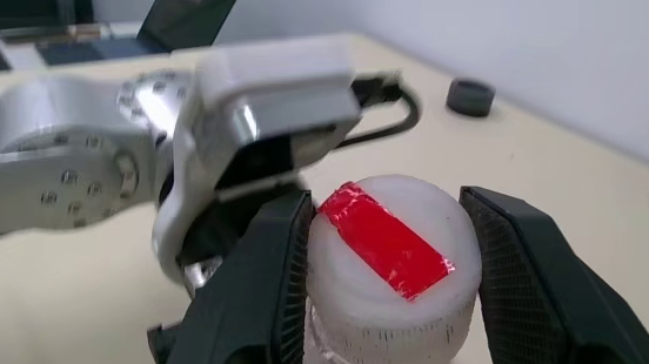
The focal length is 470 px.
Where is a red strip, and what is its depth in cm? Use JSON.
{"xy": [386, 243], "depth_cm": 8.5}
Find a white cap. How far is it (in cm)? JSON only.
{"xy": [388, 336], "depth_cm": 7.9}
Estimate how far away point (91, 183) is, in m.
0.209
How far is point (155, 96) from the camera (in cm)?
22.8
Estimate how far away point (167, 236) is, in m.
0.186
